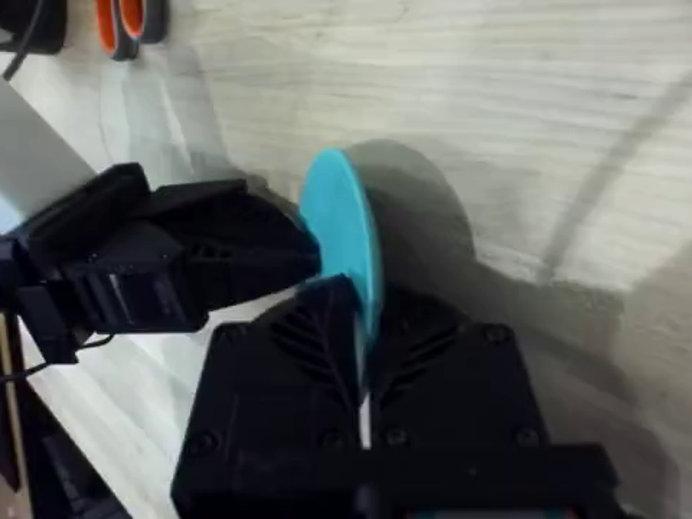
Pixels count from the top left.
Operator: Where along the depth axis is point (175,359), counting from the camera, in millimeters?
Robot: 417 millimeters.
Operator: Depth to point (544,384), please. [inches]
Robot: 7.6 inches.
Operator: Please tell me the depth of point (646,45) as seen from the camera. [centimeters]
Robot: 14.9 centimeters.
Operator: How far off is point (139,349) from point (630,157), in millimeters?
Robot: 422 millimeters.
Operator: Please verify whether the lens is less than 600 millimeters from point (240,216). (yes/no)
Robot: Yes.
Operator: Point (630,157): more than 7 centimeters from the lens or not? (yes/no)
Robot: Yes.
